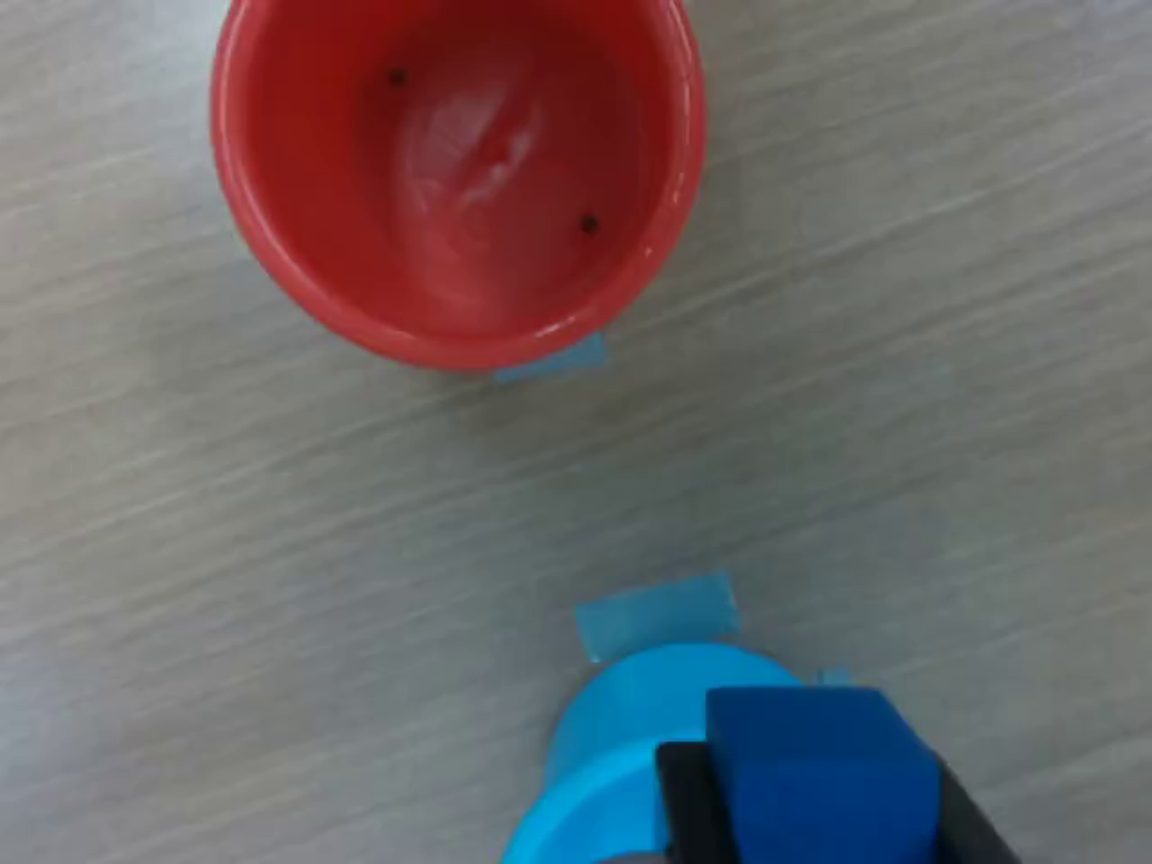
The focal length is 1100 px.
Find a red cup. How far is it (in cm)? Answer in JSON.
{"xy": [461, 179], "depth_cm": 28.3}
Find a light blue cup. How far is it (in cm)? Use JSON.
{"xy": [650, 715], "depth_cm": 25.1}
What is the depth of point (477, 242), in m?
0.285
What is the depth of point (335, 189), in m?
0.263
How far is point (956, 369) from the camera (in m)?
0.291
